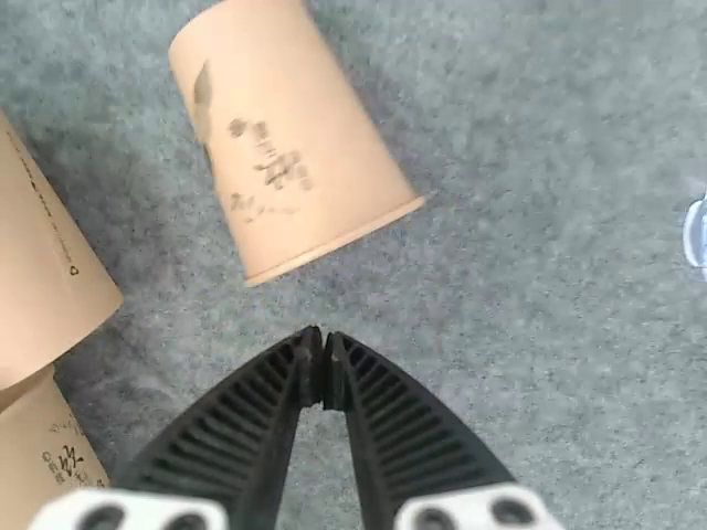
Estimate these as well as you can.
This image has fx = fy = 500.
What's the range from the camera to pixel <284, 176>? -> 154 mm
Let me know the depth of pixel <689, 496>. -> 293 mm
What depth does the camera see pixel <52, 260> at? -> 164 mm
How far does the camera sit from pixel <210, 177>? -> 215 mm
